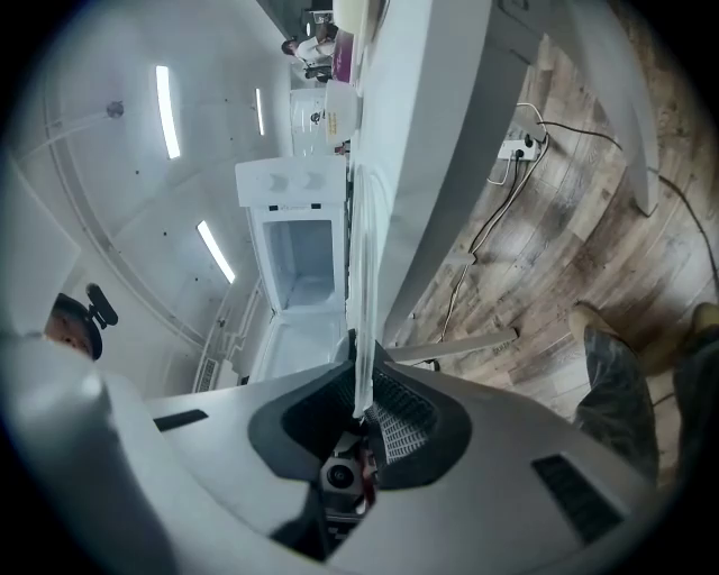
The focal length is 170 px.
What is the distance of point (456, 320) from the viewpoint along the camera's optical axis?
1023 mm

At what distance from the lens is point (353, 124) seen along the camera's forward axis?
0.180m

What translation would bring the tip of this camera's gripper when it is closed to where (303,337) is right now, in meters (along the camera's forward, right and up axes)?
(0.336, -0.157, -0.102)

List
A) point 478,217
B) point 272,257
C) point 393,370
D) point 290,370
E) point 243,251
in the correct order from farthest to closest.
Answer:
point 243,251, point 478,217, point 272,257, point 290,370, point 393,370

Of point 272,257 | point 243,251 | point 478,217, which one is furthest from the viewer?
point 243,251

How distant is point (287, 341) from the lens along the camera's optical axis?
42.2cm

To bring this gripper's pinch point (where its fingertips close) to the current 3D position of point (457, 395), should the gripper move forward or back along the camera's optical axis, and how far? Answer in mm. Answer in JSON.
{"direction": "back", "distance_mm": 47}

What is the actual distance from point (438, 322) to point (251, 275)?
4.240 metres

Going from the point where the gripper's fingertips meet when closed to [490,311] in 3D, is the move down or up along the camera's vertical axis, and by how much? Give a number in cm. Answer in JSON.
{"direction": "down", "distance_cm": 10.1}

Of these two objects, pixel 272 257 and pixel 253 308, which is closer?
pixel 272 257

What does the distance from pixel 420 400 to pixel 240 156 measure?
549.6cm

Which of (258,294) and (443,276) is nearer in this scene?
(443,276)

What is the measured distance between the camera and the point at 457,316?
3.313 feet

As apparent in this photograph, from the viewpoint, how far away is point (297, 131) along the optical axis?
364.4cm

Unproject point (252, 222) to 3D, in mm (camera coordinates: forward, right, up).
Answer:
(357, -269, 143)

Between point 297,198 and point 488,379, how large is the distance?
1153mm

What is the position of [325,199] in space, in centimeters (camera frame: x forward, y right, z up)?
(33.0, -7.9, 17.3)

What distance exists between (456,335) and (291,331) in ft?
3.363

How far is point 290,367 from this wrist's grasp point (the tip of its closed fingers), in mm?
340

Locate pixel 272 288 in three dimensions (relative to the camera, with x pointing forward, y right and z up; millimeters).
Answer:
(455, -261, -18)

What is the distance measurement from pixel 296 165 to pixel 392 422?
0.400m

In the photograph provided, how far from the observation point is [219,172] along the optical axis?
2650mm

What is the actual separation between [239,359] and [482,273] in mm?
3915

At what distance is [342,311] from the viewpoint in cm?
52.3

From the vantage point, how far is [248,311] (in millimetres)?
3191

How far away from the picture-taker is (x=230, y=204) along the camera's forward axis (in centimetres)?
323.3
